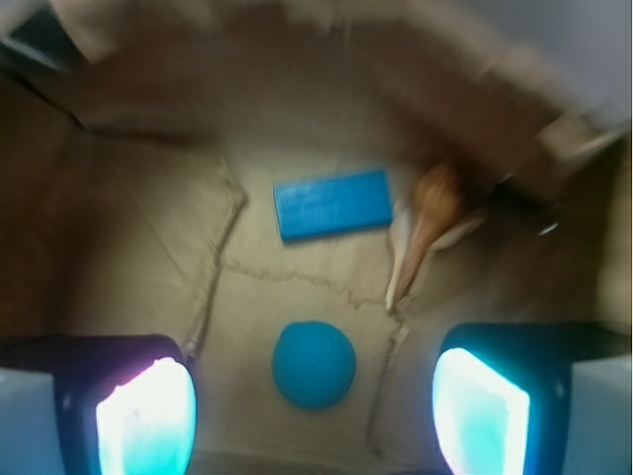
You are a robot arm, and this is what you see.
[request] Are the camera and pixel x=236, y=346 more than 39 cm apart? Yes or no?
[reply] no
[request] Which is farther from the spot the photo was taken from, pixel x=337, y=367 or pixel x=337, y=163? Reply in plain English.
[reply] Given pixel x=337, y=367 and pixel x=337, y=163, the farther one from the lens is pixel x=337, y=163.
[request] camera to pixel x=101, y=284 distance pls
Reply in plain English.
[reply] The scene depth at pixel x=101, y=284 is 17.4 cm.
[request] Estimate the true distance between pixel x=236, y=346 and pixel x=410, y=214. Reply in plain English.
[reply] The distance of pixel x=236, y=346 from pixel x=410, y=214 is about 11.9 cm.
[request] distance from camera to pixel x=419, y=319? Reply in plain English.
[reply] Pixel x=419, y=319 has a depth from the camera of 18.1 cm.
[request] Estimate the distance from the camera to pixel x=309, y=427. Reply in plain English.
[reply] Relative to the camera, pixel x=309, y=427 sits at a depth of 17.2 cm.
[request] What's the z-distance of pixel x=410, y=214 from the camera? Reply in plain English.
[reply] Pixel x=410, y=214 lies at roughly 17.7 cm from the camera.
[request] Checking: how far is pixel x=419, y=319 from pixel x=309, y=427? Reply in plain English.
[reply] Taking depth into account, pixel x=419, y=319 and pixel x=309, y=427 are 8.5 cm apart.
